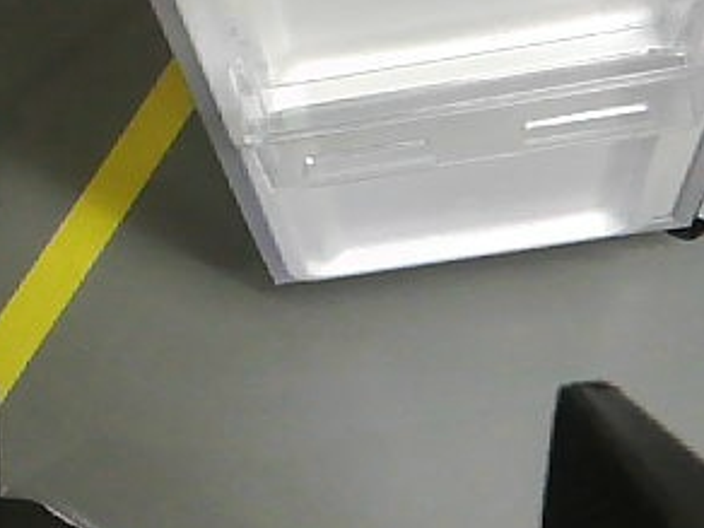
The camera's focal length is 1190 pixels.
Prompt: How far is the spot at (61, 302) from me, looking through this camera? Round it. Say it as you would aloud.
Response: one hundred sixteen centimetres

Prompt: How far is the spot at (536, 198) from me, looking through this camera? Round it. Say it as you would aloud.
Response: one hundred four centimetres

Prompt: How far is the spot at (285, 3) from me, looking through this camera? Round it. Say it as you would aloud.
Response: sixty-eight centimetres

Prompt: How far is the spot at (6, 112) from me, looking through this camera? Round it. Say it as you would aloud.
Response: one hundred twenty-five centimetres

